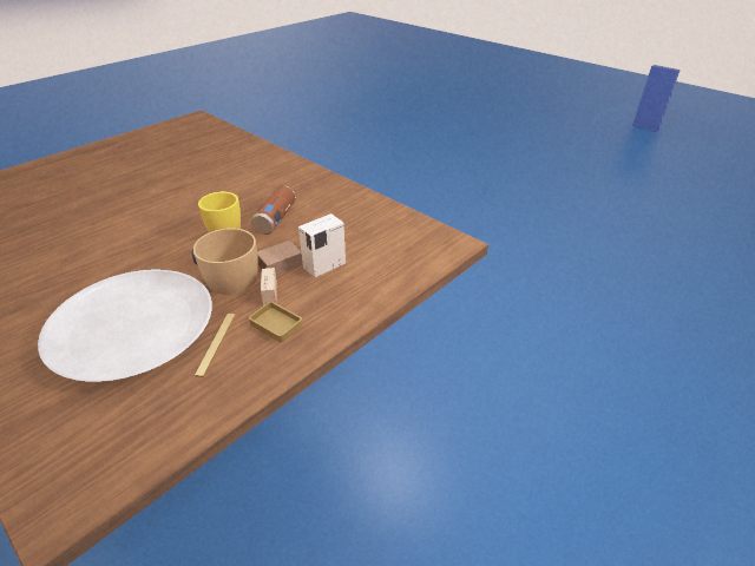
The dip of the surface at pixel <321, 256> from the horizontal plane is 90 degrees.
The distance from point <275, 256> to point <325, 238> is 4in.
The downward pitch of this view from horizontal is 39 degrees.
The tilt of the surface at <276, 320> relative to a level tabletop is 0 degrees.
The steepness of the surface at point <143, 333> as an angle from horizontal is 0 degrees.
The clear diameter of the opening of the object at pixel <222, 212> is 3in.
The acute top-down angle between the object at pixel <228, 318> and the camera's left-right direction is 82 degrees.
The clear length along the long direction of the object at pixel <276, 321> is 3in.
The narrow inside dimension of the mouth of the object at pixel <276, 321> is 2in.
